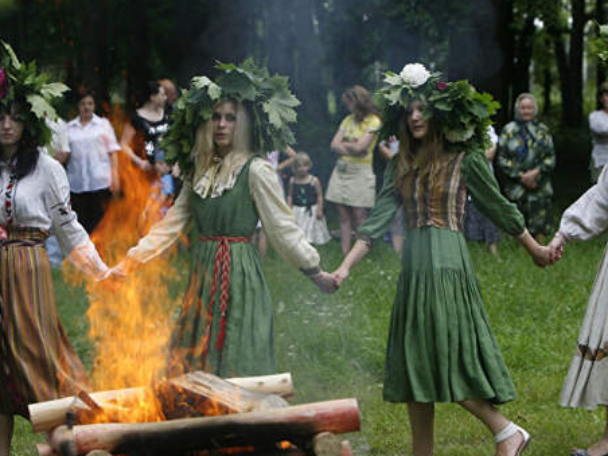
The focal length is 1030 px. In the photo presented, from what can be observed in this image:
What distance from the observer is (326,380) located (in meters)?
8.19

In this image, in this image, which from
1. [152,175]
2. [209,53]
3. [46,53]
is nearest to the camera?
[152,175]

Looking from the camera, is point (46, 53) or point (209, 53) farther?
point (46, 53)

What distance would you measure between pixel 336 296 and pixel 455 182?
15.9 ft

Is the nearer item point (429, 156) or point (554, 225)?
point (429, 156)

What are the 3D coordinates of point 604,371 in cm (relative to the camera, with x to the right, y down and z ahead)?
(174, 84, 597)

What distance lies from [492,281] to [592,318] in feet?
16.2

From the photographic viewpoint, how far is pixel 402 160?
600cm

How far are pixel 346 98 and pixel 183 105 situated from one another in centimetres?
677

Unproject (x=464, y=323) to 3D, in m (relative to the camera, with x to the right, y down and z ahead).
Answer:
(0.89, 0.53, 5.69)

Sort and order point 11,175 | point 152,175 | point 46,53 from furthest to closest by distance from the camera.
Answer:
point 46,53
point 152,175
point 11,175

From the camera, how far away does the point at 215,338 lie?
544cm

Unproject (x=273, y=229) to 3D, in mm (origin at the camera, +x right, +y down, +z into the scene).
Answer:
(-164, 7, 5557)

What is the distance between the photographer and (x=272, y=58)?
25543mm

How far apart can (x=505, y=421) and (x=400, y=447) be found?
0.92 meters

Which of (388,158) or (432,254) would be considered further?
(388,158)

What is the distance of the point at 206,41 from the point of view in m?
16.0

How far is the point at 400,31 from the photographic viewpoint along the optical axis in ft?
69.9

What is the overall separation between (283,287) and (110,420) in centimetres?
724

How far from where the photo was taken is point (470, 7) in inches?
739

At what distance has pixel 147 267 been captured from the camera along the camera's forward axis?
5975mm

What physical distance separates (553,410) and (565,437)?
1.91 feet

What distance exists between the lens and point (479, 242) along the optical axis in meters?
13.6
